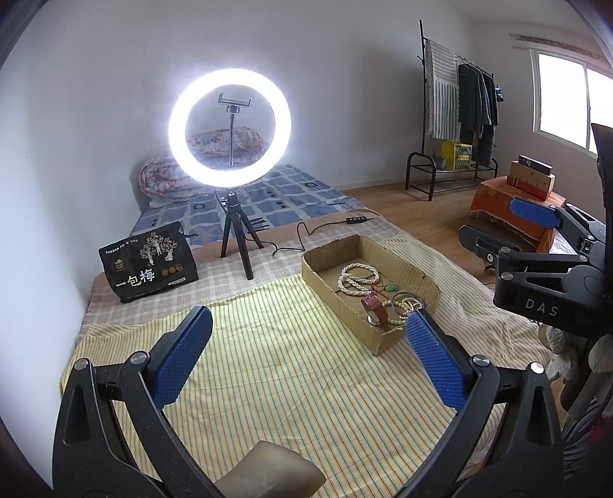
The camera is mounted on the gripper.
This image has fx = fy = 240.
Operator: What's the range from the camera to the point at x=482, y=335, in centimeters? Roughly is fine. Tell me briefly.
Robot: From where the picture was taken, the point at x=482, y=335 is about 34 cm away.
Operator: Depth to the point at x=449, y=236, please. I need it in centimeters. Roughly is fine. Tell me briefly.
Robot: The point at x=449, y=236 sits 131 cm from the camera.
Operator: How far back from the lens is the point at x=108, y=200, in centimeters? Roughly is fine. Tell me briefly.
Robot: The point at x=108, y=200 lies at roughly 68 cm from the camera.
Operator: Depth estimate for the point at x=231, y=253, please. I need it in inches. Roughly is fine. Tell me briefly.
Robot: The camera is separated from the point at x=231, y=253 by 25 in.
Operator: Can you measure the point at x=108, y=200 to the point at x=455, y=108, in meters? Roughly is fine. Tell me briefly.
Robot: distance from the point at x=108, y=200 to the point at x=455, y=108 is roughly 2.66 m
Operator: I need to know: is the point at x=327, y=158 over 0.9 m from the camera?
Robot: Yes.
